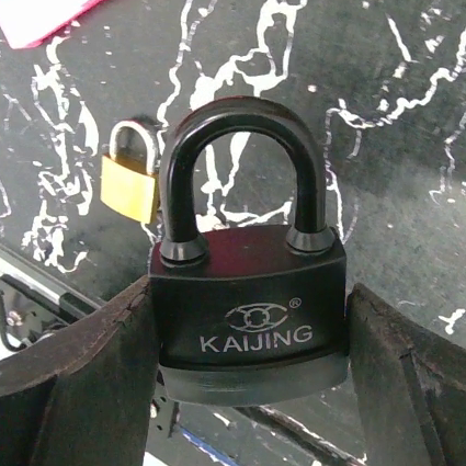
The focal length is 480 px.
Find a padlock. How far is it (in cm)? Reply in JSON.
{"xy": [246, 281], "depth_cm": 12.1}
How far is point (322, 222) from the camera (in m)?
0.126
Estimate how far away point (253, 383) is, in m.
0.131
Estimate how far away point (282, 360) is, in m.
0.131
